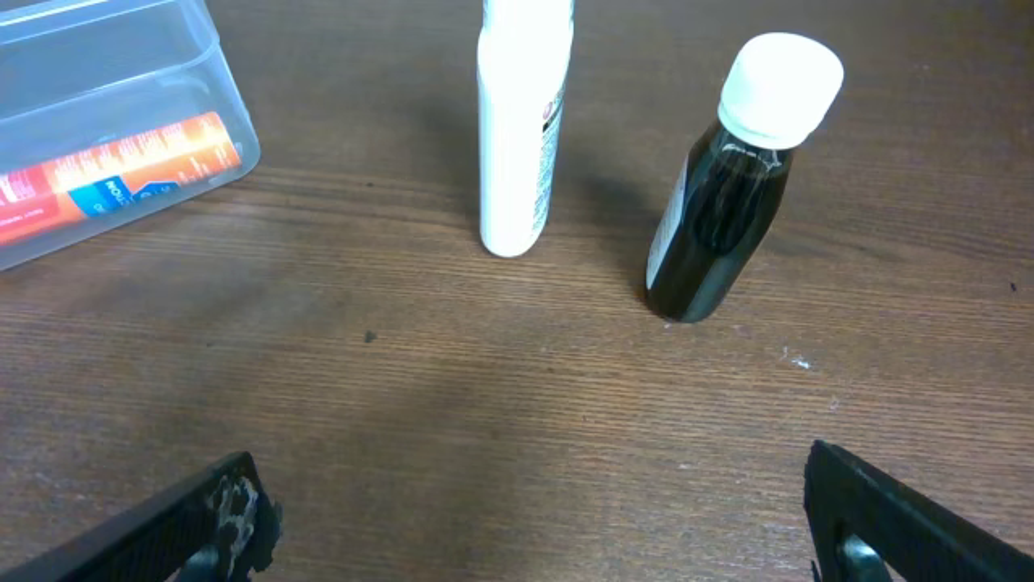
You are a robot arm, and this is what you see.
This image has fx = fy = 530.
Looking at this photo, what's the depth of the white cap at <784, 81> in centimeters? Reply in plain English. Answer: 14.9 cm, roughly.
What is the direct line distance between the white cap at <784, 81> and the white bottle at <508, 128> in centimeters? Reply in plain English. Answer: Roughly 8.8 cm.
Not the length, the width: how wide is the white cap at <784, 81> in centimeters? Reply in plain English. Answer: Looks like 3.0 cm.
